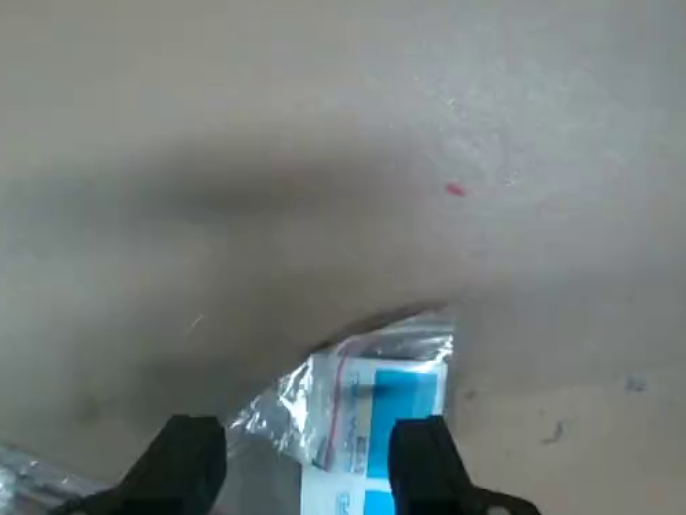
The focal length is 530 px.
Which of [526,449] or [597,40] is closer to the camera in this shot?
[597,40]

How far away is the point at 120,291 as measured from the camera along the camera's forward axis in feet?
0.66

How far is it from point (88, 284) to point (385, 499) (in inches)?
5.55

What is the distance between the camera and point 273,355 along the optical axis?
204mm

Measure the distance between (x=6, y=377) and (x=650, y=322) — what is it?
25.0 cm

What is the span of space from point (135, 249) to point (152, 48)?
0.07 metres

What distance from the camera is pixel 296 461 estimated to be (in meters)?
0.21

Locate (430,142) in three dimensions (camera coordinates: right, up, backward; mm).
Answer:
(31, 41, -190)

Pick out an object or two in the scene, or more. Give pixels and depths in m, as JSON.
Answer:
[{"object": "swab packet", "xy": [372, 402], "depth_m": 0.201}]

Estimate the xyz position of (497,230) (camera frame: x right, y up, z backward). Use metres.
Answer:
(0.056, 0.010, -0.194)

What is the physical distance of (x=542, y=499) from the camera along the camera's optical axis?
0.689 feet

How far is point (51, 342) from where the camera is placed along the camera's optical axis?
205 millimetres

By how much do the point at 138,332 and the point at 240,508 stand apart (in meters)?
0.08

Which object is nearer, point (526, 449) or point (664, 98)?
point (664, 98)

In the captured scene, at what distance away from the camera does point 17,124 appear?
193mm

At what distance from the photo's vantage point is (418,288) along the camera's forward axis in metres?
0.20

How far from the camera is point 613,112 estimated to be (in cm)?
18.7
